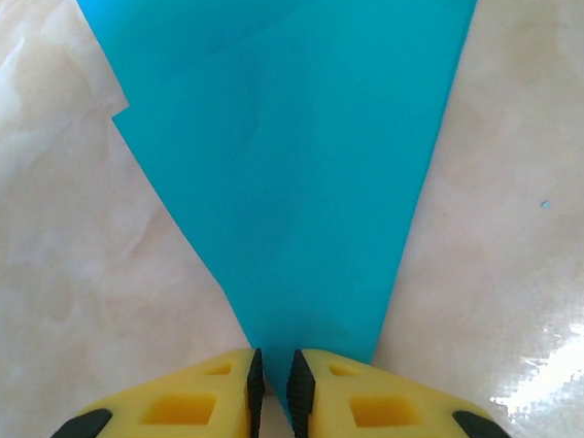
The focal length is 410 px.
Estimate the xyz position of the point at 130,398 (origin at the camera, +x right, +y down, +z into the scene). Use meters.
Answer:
(-0.027, 0.030, 0.067)

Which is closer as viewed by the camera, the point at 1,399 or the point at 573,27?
the point at 573,27

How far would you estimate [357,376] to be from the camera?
0.08m

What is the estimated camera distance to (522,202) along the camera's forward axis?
0.258 feet

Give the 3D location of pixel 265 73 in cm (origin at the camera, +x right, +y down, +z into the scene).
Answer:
(-0.6, -3.1, 8.7)

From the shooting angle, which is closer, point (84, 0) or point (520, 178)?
point (520, 178)

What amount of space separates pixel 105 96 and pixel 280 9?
0.154 ft

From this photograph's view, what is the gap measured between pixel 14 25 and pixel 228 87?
2.57 inches

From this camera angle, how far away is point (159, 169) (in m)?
0.09

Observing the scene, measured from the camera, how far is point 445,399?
68 mm

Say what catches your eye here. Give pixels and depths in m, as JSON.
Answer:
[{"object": "paper", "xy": [307, 157], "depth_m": 0.085}]

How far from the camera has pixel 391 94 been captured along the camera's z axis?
0.08m

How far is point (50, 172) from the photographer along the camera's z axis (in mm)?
101

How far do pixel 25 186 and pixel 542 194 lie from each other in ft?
0.39

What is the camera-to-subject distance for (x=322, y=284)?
85 millimetres

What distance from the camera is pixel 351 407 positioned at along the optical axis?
67mm

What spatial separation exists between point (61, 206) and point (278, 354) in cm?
6.6
